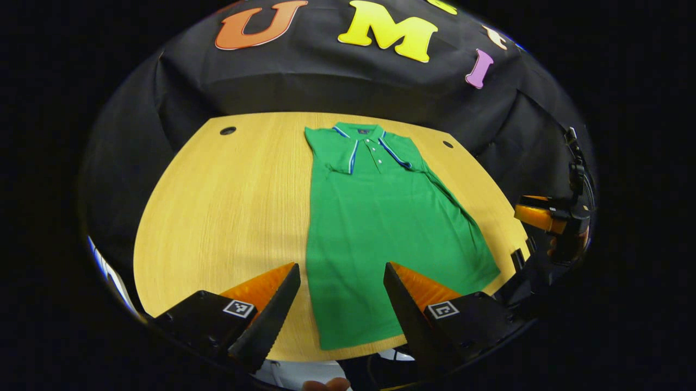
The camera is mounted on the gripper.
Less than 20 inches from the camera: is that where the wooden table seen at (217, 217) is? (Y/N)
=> Y
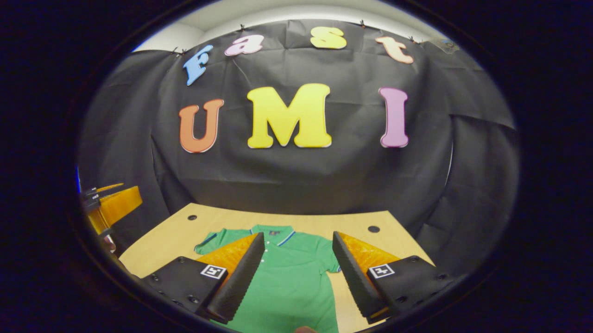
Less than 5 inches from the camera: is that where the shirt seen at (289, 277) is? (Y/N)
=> N
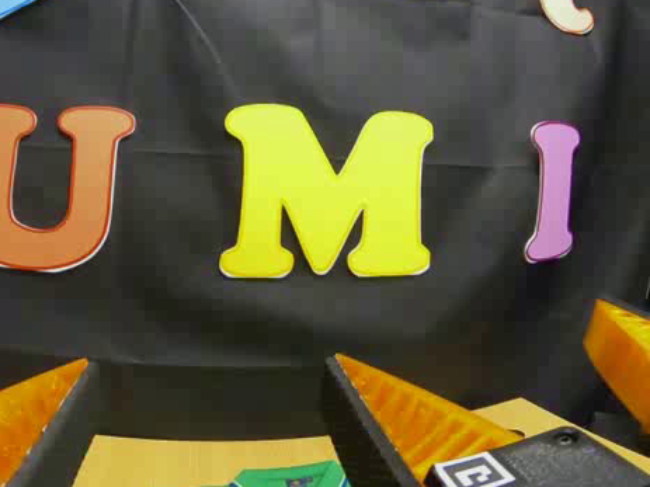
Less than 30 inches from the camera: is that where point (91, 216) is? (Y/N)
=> Y
